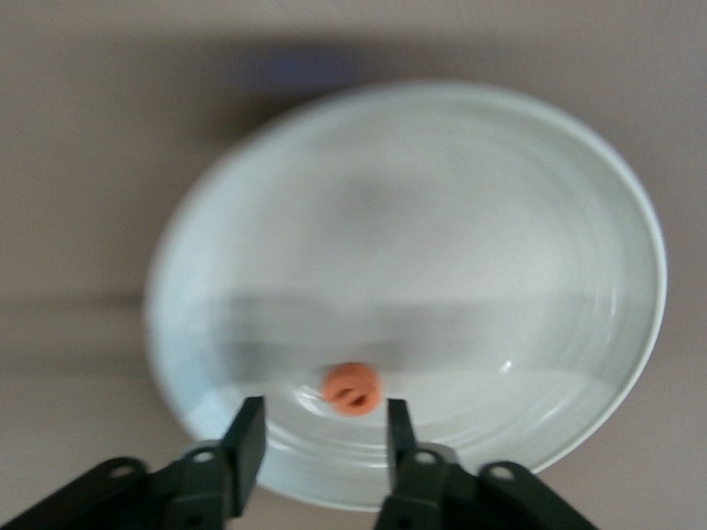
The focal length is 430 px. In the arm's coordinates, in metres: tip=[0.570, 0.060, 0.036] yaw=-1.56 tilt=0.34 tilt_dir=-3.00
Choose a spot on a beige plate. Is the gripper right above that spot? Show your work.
Beige plate: at (573, 220)
Spot straight below the gripper: (328, 368)
Offset right in the picture ≈ 0.096 m
Offset up in the picture ≈ 0.070 m
Picture right, in the arm's axes = (cos(yaw), sin(yaw)) = (cos(-1.56), sin(-1.56)) = (0.011, -1.000)
Picture up, in the arm's axes = (-sin(yaw), cos(yaw)) = (1.000, 0.011)
Move = offset right × picture right + offset up × picture up = 0.096 × (0.011, -1.000) + 0.070 × (1.000, 0.011) = (0.071, -0.095) m
New position = tip + move = (0.570, 0.060) + (0.071, -0.095) = (0.641, -0.035) m
Distance to move = √(0.071² + (-0.095)²) = 0.119 m
Lined up (within 0.02 m)? 0.119 ≥ 0.02, so no
